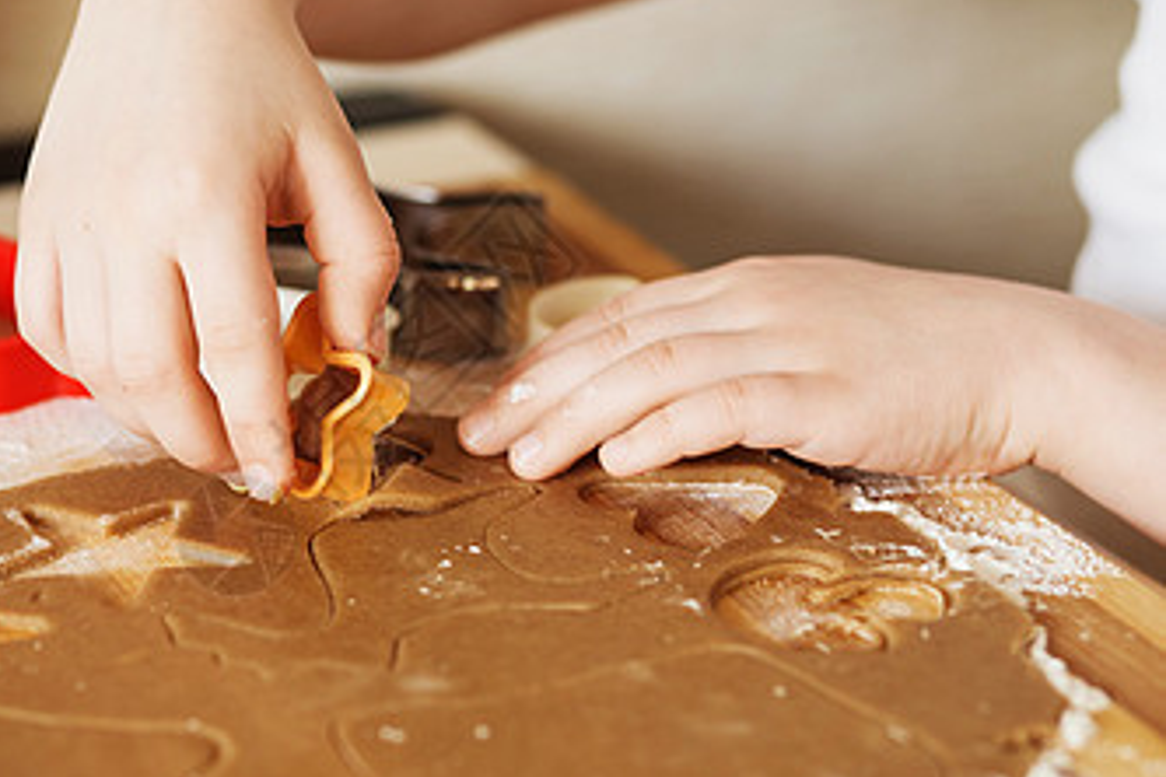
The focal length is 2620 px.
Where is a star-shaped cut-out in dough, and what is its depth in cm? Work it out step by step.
Pixel: (120, 544)
Endpoints: (29, 544), (250, 558)
Apparent span = √((250 − 29)² + (558 − 544)²) = 221 px
Real span ≈ 4.2 cm
Depth = focal length × real span / apparent span = 2620 × 4.2 / 221 = 49.8 cm
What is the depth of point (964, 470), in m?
0.518
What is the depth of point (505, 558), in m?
0.490
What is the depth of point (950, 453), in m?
0.514
